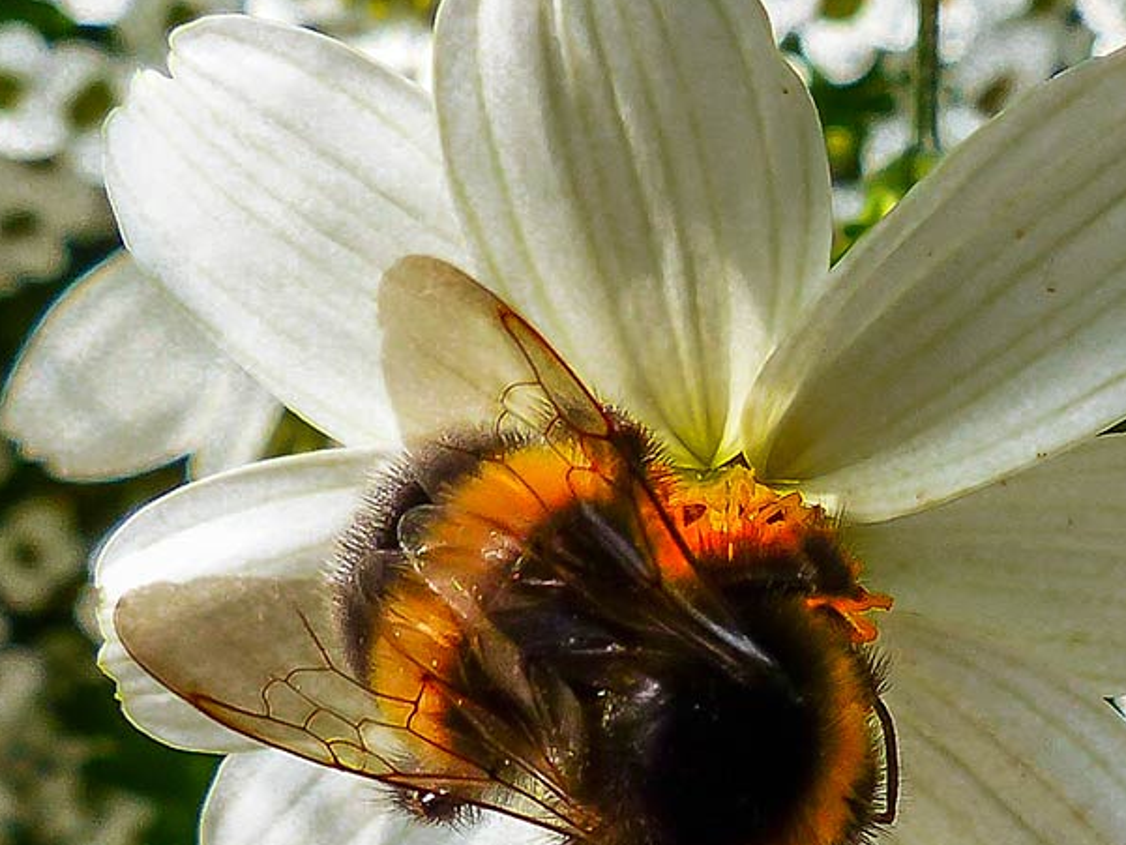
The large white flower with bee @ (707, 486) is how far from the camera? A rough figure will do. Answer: Its depth is about 99 mm.
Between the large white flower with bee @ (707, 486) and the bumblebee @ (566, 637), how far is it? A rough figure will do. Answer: ~7 mm
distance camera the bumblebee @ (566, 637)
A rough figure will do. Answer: Looks like 94 mm.
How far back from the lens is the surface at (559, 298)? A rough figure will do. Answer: It's roughly 97 mm from the lens.
